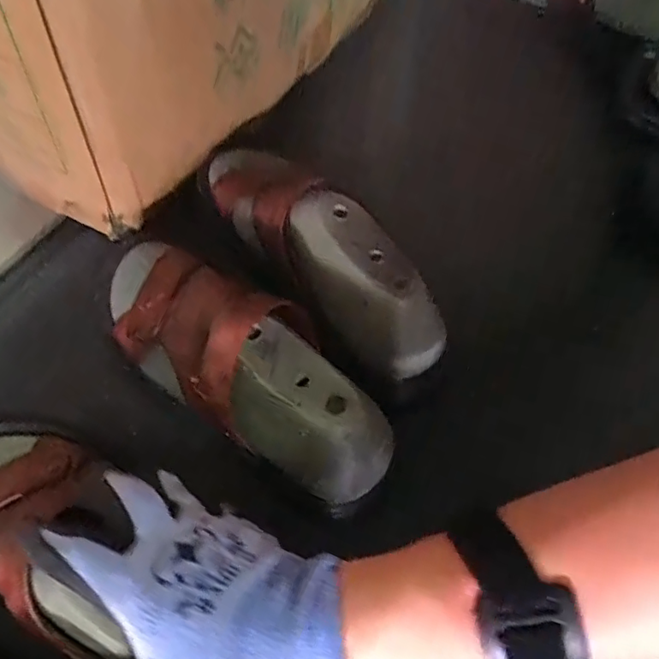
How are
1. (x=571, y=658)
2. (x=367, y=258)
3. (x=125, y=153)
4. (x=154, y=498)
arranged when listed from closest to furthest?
(x=571, y=658), (x=154, y=498), (x=367, y=258), (x=125, y=153)

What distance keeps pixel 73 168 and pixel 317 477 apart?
339mm

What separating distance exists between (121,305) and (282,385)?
191mm

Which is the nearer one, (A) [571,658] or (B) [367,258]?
(A) [571,658]

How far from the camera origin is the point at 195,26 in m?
0.42

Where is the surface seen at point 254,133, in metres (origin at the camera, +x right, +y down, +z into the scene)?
(-0.075, -0.196, 0.574)

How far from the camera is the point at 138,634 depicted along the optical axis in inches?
9.35

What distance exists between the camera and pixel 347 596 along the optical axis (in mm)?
226

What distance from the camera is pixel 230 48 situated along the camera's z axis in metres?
0.47

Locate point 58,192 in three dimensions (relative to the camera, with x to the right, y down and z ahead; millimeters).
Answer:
(-250, -127, 530)

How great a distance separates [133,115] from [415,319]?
269mm

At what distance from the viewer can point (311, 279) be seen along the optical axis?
42.0 cm

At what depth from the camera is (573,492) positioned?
23.4 cm

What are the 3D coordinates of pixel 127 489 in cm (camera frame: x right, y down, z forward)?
(-10.1, 8.0, 28.7)

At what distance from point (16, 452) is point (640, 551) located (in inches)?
14.96

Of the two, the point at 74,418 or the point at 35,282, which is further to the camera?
the point at 35,282

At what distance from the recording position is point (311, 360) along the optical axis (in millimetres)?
340

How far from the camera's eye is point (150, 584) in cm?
24.3

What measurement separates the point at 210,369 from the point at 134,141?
230 millimetres

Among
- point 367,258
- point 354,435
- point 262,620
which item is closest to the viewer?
point 262,620

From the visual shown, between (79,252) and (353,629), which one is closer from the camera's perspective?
(353,629)

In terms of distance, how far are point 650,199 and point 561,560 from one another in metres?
0.42

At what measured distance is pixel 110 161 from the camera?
18.78 inches
